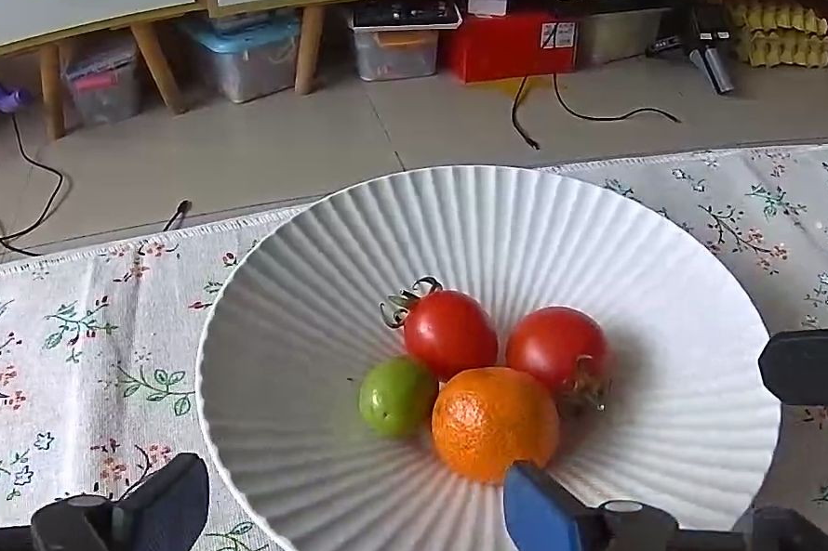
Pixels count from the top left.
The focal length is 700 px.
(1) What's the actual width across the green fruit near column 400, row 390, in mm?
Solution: Best guess: 25 mm.
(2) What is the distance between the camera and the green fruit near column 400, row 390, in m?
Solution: I'd say 0.233 m.
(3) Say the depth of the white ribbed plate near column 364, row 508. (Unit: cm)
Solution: 21.1 cm from the camera.
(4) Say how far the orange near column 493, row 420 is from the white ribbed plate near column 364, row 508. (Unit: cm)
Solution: roughly 4.9 cm
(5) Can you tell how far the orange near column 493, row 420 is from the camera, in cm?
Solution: Its depth is about 21.5 cm.
